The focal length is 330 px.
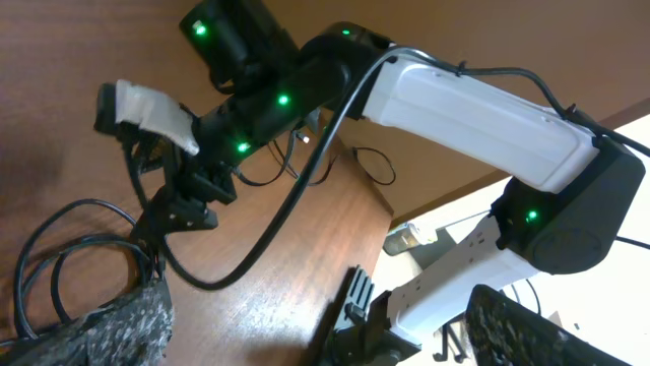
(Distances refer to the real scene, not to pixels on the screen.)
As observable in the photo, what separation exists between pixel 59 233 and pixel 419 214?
85.0 cm

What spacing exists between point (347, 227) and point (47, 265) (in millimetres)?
562

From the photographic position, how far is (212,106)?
2.082 ft

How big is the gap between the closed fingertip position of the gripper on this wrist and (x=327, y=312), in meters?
0.537

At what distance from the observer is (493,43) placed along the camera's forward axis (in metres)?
0.738

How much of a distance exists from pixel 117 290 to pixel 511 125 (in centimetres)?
43.1

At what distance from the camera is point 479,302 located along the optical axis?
0.090 metres

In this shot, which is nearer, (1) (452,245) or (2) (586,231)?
(2) (586,231)

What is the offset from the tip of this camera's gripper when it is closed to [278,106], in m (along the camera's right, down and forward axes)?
(-0.040, -0.101, 0.190)

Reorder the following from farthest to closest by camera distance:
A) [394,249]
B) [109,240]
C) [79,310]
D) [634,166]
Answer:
[394,249], [109,240], [79,310], [634,166]

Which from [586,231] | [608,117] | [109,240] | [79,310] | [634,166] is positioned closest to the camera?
[634,166]

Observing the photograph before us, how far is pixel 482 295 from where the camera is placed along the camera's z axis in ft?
0.292

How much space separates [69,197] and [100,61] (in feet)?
0.784

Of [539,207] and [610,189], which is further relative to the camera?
[539,207]

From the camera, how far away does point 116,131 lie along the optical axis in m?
0.261

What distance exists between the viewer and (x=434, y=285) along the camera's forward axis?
39.7cm

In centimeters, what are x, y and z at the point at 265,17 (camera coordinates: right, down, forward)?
(-5.1, -14.0, 27.8)

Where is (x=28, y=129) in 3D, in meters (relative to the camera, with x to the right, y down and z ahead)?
(-0.344, -0.063, 0.379)

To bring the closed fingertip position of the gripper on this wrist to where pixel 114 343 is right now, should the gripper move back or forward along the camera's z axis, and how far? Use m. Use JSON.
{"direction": "back", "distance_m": 0.026}

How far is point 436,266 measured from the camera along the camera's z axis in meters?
0.411

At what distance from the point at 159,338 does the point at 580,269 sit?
0.363 meters

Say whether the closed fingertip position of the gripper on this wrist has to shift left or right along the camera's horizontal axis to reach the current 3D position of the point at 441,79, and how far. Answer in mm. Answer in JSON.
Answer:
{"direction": "right", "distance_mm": 94}

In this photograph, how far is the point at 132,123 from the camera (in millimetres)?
266

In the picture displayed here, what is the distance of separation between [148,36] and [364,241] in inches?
24.47

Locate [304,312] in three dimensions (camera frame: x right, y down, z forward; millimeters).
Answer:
(-36, 216, 553)

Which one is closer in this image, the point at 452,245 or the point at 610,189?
the point at 610,189

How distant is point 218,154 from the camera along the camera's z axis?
0.310 metres
